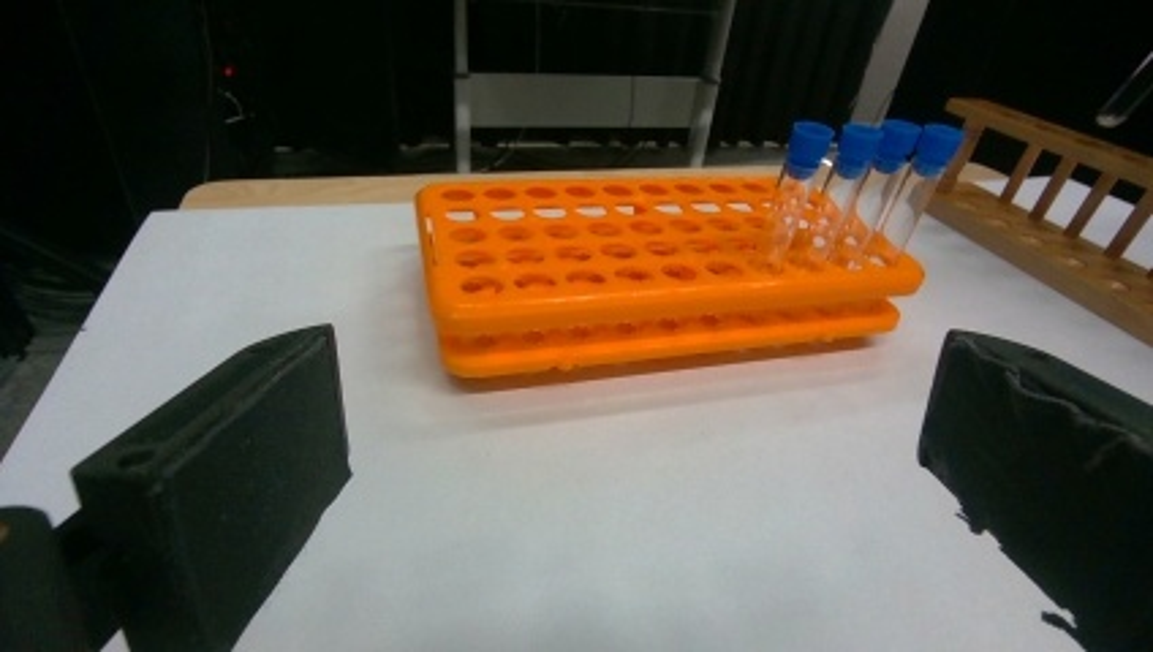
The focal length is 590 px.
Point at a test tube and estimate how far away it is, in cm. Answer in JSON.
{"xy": [939, 142], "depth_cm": 25.6}
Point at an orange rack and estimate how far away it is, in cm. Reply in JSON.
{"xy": [591, 273], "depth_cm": 26.6}
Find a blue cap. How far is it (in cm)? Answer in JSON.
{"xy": [811, 139], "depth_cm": 23.6}
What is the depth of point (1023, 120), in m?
0.42
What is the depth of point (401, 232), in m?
0.38
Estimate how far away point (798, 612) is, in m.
0.19
